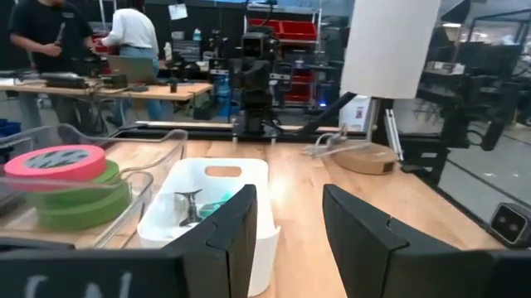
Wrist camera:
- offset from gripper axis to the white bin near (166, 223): left: 14 centimeters, down: 14 centimeters
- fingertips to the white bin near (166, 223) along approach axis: 19 centimeters
